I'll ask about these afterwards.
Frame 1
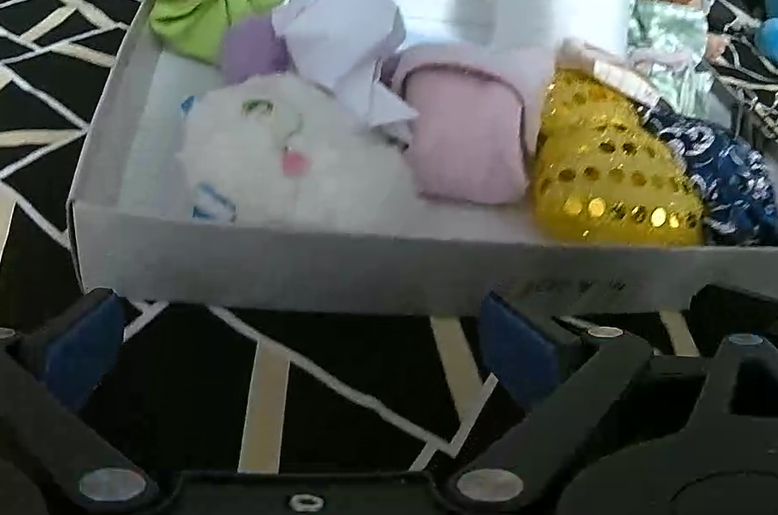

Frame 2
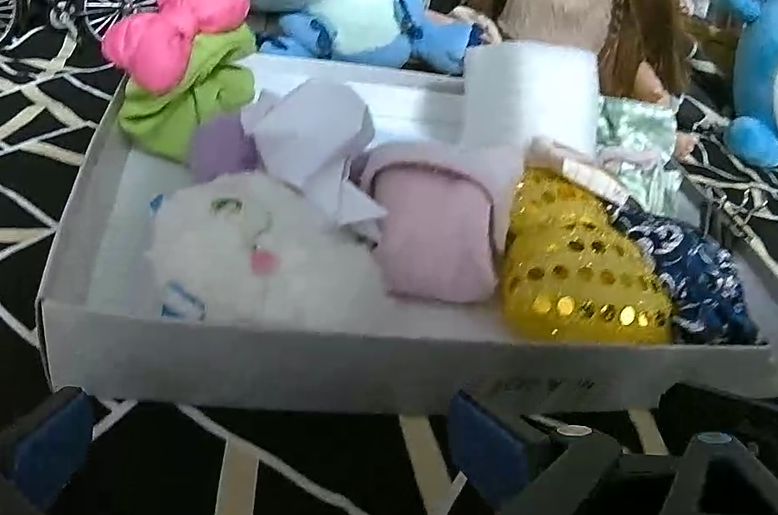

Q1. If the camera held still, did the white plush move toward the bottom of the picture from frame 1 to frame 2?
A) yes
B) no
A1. A

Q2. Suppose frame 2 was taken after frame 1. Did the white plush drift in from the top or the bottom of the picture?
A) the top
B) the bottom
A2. A

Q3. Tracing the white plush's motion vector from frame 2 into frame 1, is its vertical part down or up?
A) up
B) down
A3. A

